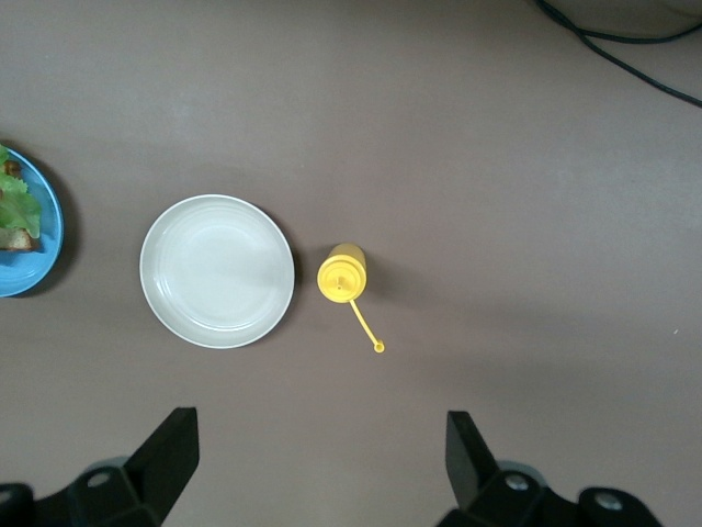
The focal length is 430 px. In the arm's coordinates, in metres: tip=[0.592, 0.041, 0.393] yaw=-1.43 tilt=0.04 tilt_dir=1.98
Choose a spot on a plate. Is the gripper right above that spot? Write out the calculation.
Plate: pixel (215, 264)
Going straight down, the gripper lands at: (349, 295)
Error right in the picture ≈ -0.181 m
Error up in the picture ≈ 0.015 m
Picture right, in the arm's axes = (cos(yaw), sin(yaw)) = (cos(-1.43), sin(-1.43)) = (0.140, -0.990)
Picture up, in the arm's axes = (-sin(yaw), cos(yaw)) = (0.990, 0.140)
Move = error right · picture right + error up · picture up = -0.181 · (0.140, -0.990) + 0.015 · (0.990, 0.140) = (-0.010, 0.181) m
Target = tip + move = (0.592, 0.041) + (-0.010, 0.181) = (0.582, 0.222) m
Length of the move = √((-0.010)² + 0.181²) = 0.181 m
Lined up (within 0.02 m)? 0.181 ≥ 0.02, so no
